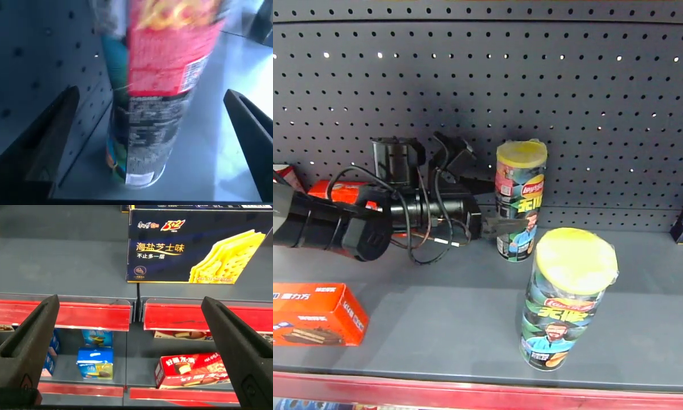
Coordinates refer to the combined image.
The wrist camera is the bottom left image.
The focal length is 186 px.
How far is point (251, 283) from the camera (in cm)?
26.8
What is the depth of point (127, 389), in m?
0.58
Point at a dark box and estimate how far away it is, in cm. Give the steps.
Pixel: (196, 245)
Edges: (129, 244), (260, 244)
Size in pixels = 260 - 129 = 131 px
True size: about 15.4 cm
Depth = focal length * true size / size in pixels = 186 * 15.4 / 131 = 21.9 cm
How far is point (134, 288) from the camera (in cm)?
26.6
